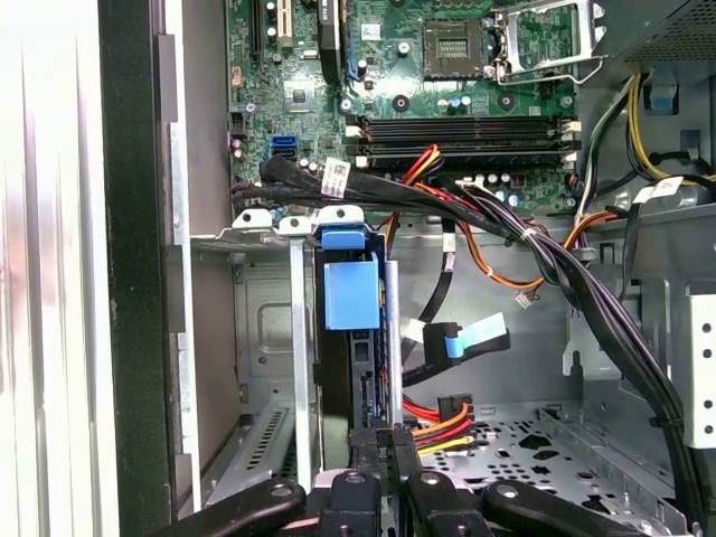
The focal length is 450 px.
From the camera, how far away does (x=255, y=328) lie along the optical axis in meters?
0.324

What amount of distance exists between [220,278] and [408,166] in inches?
5.66

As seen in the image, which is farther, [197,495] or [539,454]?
[539,454]

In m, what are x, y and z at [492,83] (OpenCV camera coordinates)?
(0.097, -0.134, 0.312)

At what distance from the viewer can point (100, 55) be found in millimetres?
153

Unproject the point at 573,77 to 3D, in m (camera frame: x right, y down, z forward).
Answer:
(0.147, -0.132, 0.297)

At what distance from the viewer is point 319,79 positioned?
12.17 inches

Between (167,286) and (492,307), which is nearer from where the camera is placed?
(167,286)

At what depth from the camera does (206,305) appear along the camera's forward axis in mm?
254

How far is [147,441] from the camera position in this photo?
6.11 inches

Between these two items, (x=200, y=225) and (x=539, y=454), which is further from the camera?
(x=539, y=454)

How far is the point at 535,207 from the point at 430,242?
78 millimetres

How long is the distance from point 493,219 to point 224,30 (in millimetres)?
228

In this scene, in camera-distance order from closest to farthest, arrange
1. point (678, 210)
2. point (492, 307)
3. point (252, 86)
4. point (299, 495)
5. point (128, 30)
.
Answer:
point (299, 495), point (128, 30), point (678, 210), point (252, 86), point (492, 307)

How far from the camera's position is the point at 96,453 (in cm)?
32.9

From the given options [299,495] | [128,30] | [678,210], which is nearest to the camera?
[299,495]

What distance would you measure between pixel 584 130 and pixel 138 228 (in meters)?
0.309

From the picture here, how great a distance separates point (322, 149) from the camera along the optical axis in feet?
1.017

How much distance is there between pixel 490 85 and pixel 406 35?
0.069 metres

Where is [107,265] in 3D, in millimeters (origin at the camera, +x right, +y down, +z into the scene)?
(-86, -3, 154)

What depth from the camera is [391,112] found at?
0.311m

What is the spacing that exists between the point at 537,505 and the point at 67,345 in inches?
13.47

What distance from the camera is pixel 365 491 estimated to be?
0.338 ft
